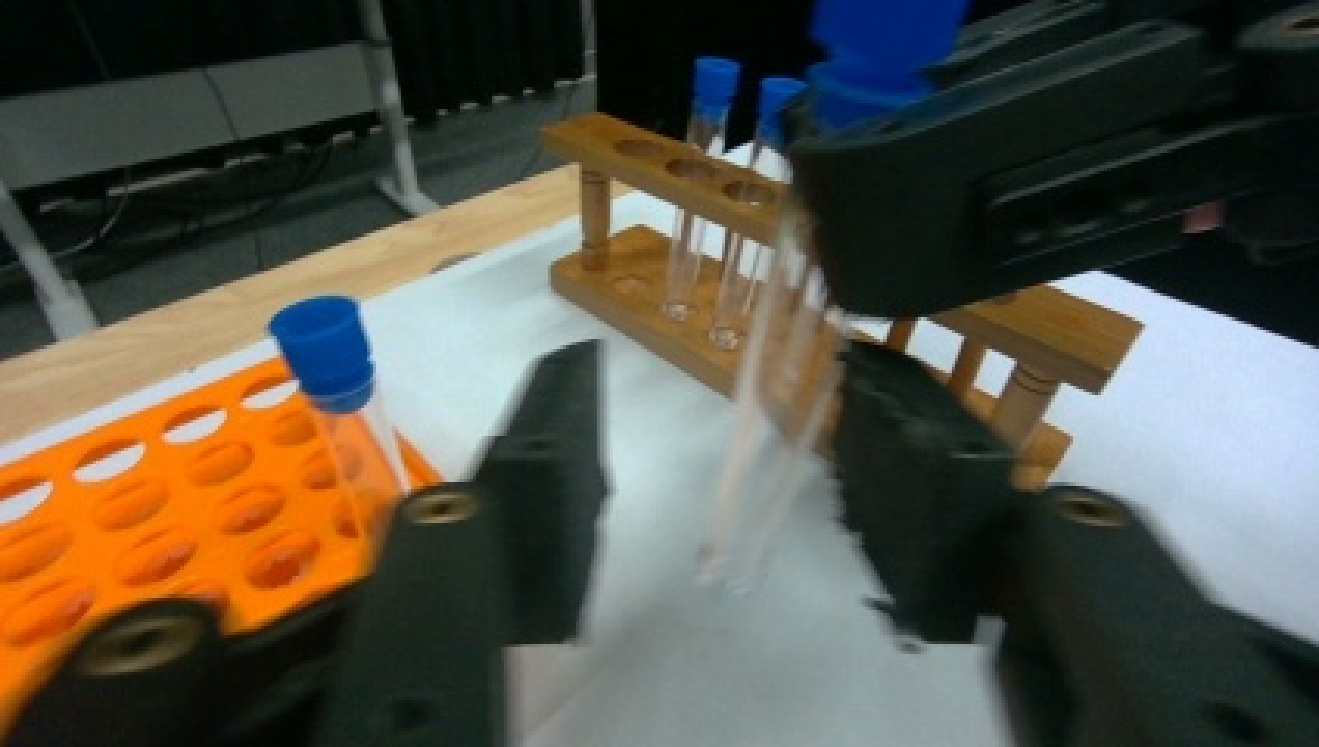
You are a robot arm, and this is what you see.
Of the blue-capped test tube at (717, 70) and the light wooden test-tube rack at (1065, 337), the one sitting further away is the blue-capped test tube.
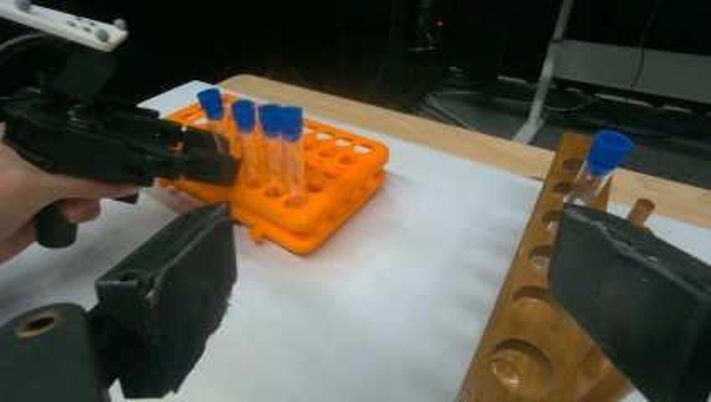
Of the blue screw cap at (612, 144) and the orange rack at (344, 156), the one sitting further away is the orange rack.
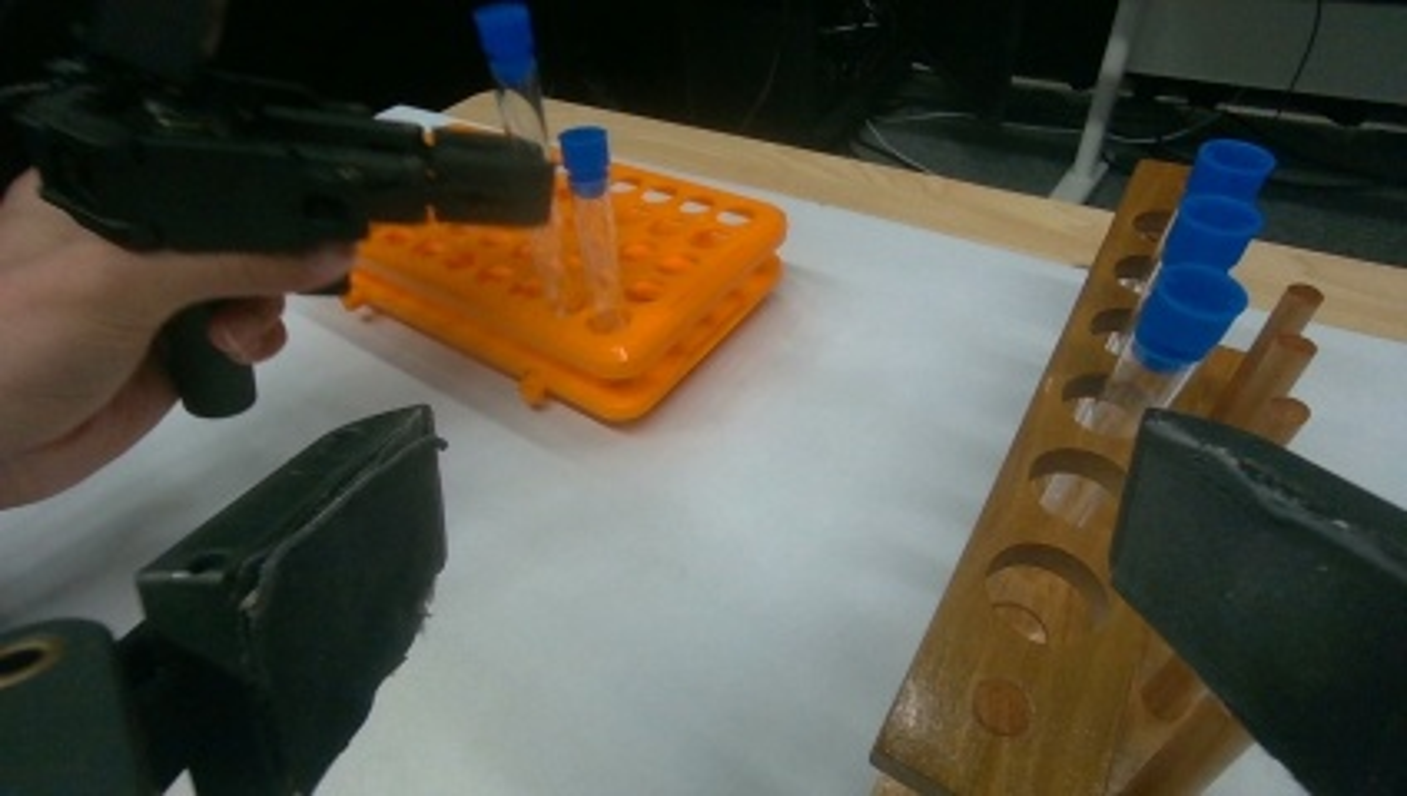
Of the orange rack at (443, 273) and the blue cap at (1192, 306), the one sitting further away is the orange rack.
